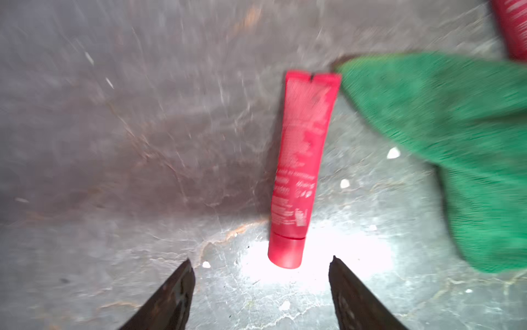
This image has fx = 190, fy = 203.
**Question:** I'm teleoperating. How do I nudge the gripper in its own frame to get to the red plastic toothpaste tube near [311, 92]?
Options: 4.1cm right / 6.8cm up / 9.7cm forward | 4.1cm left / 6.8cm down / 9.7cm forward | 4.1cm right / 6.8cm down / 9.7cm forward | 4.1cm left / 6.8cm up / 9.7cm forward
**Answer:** 4.1cm right / 6.8cm up / 9.7cm forward

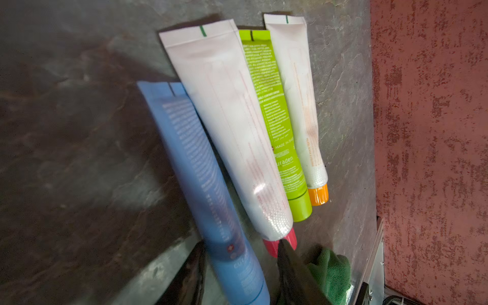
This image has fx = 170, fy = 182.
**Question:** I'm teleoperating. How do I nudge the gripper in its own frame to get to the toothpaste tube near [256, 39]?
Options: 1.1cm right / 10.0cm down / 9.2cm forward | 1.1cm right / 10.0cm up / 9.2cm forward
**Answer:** 1.1cm right / 10.0cm up / 9.2cm forward

